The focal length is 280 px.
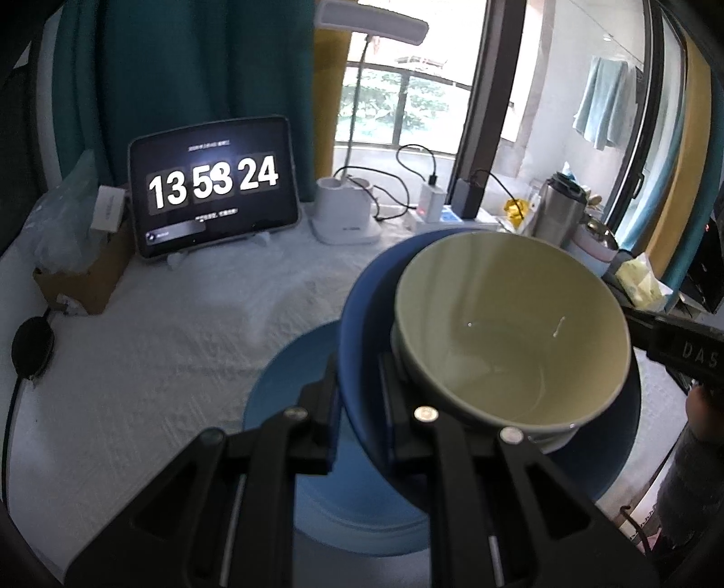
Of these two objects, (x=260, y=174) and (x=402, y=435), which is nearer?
(x=402, y=435)

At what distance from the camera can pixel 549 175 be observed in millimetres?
2005

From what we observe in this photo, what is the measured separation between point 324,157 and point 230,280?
250 mm

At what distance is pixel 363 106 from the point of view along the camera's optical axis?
5.343ft

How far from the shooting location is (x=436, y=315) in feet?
0.492

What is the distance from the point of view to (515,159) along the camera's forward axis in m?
1.903

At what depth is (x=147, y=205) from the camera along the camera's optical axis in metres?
0.276

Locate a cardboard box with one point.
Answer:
(91, 281)

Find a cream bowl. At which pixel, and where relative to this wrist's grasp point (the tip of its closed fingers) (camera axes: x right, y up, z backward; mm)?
(507,326), offset (94, 13, -27)

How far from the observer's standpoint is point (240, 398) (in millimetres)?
206

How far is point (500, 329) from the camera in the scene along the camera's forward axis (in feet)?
0.521

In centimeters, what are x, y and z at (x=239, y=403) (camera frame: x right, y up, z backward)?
(-10.1, -9.3, -20.3)

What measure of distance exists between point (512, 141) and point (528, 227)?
6.704 ft

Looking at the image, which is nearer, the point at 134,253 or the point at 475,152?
the point at 134,253

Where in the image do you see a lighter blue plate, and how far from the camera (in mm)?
(285, 389), 193 mm

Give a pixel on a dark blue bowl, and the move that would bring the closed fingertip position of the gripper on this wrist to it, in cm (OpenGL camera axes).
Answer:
[362,317], offset (0.1, 2.4, 1.0)

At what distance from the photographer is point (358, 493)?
15.8cm

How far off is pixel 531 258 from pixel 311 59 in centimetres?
36.4

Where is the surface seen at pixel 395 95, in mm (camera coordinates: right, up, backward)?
(247, 1386, -1597)

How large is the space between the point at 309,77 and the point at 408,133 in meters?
1.824

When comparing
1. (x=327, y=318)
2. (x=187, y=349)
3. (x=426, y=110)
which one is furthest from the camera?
(x=426, y=110)
